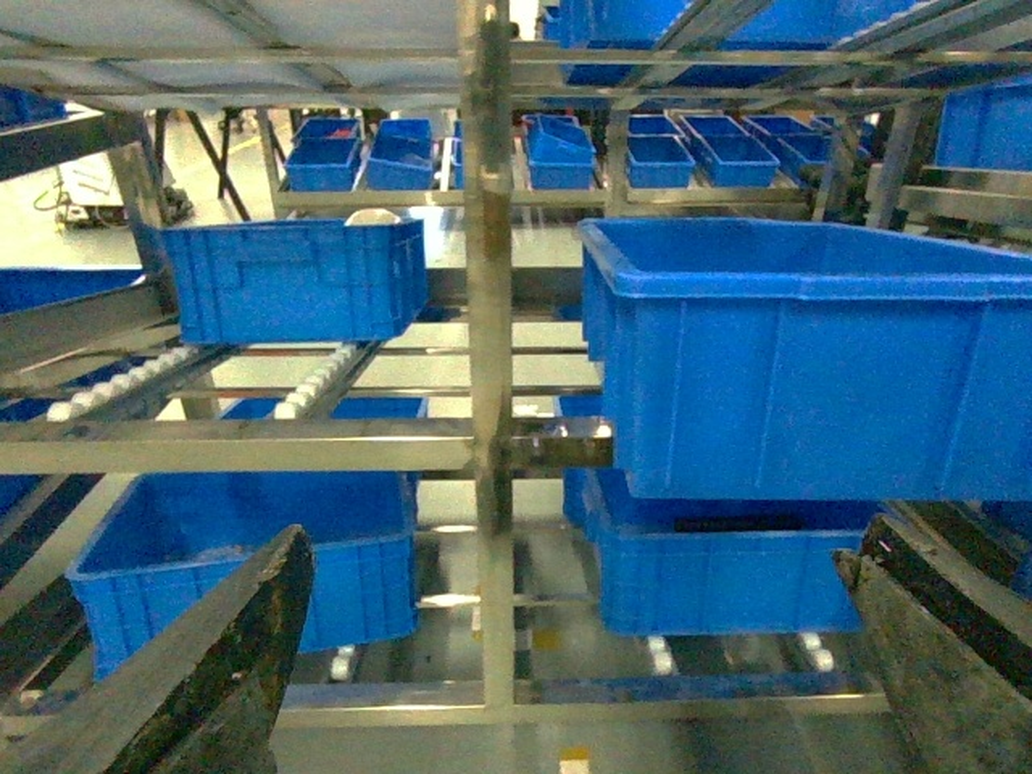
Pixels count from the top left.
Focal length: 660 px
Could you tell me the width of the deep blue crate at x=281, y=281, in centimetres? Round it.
roughly 16 centimetres

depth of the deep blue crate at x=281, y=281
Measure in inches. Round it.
roughly 35 inches

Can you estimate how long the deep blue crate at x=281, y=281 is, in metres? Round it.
roughly 0.41 metres

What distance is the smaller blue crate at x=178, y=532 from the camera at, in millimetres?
roughly 1069 millimetres

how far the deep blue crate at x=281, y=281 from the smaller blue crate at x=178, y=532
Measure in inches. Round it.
roughly 19 inches

